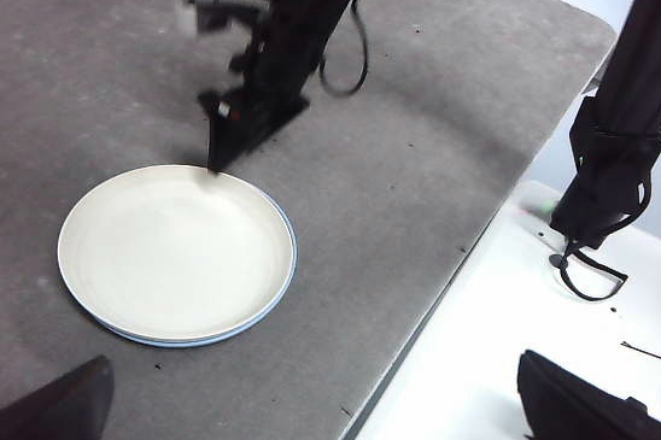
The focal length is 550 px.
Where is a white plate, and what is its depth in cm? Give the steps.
Location: (176, 254)
Edge pixels: (58, 256), (296, 256)
Size in the image = 296 - 58 = 238 px
Real size ~ 21.3 cm
Depth = focal length * real size / size in the image = 550 * 21.3 / 238 = 49.2 cm
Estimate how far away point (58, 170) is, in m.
0.57
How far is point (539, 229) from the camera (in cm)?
59.9
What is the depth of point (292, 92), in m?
0.55
